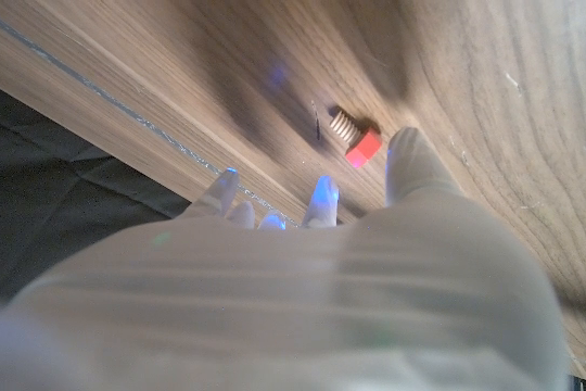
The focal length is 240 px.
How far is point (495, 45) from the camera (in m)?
0.099
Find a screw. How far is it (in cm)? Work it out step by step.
Position in the image: (365, 141)
Endpoints: (333, 117), (371, 155)
Apparent size = sqrt((371 - 333)^2 + (155 - 117)^2) = 54 px
True size: about 3.5 cm
Depth = focal length * true size / apparent size = 240 * 3.5 / 54 = 15.6 cm
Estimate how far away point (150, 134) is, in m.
0.316
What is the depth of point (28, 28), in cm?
21.7
